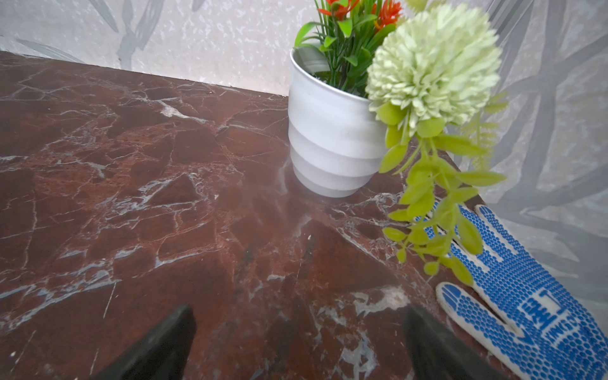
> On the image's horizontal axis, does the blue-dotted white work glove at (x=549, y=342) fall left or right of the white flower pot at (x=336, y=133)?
right
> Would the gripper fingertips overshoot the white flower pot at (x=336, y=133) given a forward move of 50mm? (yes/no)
no
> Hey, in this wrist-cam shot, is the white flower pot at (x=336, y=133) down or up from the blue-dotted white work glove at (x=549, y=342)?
up
